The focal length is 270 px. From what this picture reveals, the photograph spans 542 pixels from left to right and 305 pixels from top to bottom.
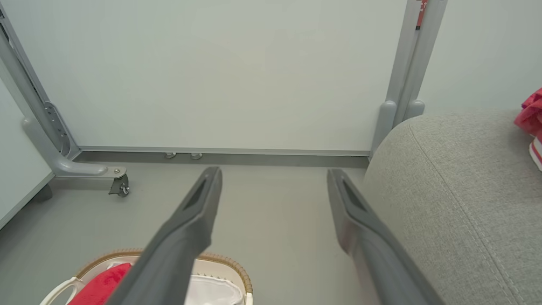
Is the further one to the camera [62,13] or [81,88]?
[81,88]

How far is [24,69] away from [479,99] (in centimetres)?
129.6

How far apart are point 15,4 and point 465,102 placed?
1.227 m

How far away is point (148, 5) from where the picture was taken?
659mm

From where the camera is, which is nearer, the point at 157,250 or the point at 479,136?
the point at 157,250

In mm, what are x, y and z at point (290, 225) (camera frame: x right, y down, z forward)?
(53, 199, 711)

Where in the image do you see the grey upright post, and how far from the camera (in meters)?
(417,57), 0.673 meters

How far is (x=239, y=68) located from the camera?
725 mm

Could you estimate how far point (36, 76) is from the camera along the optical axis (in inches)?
31.27

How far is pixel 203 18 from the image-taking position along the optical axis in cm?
66.6

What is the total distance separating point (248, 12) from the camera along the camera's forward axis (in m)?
0.649

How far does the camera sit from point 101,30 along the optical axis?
704mm

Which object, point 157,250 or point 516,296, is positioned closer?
point 157,250

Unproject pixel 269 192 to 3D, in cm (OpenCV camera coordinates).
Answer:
(-0.3, 12.3, 81.9)

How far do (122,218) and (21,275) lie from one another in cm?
26.9

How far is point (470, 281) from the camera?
23.4 cm

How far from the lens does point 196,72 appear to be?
0.741 meters

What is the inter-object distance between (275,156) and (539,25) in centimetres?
75.8
